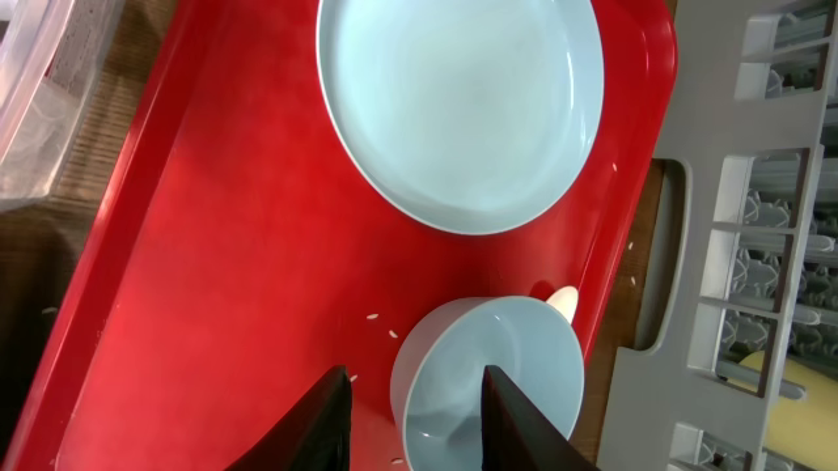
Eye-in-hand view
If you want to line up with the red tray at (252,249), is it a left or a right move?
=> That's left.
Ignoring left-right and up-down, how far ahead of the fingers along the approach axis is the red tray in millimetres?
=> Around 114 mm to go.
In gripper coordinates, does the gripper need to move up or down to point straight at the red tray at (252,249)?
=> It's down.
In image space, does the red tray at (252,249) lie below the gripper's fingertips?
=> No.
